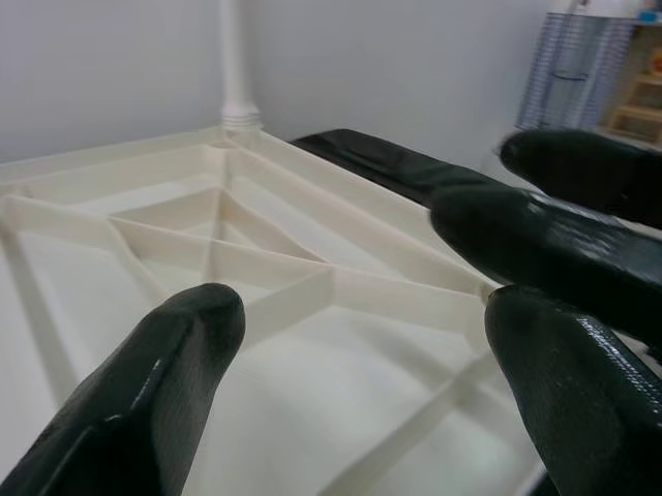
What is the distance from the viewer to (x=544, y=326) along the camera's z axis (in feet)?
0.26

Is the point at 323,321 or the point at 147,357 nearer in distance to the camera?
the point at 147,357

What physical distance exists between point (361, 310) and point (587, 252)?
0.25m

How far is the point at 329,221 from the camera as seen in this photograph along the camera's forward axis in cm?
42.5

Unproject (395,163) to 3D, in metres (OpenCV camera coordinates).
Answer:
(0.090, -0.124, 0.626)

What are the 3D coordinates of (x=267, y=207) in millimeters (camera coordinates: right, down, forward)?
(-72, -44, 457)

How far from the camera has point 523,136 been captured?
152mm

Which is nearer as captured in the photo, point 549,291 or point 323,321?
point 549,291

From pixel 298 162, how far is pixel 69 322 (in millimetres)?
301

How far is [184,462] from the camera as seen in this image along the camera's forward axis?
7.1 centimetres

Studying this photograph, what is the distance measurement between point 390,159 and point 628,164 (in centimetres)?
50.5

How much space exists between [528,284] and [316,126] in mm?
651

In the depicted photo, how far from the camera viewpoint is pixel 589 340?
0.07 meters

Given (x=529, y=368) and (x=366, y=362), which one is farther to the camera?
(x=366, y=362)

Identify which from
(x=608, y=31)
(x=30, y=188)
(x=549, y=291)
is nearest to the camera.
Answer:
(x=549, y=291)

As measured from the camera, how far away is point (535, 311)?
0.268 ft

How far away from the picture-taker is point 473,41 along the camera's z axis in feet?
2.67

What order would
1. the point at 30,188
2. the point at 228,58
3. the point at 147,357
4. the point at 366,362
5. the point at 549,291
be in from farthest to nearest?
the point at 228,58 > the point at 30,188 > the point at 366,362 > the point at 549,291 > the point at 147,357

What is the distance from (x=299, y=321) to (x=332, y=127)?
489 mm

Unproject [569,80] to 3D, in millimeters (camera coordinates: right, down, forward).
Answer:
(513, -367, 920)

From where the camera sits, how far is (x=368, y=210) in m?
0.42

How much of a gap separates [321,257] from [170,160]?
0.26m

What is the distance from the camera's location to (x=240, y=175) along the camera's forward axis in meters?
0.52
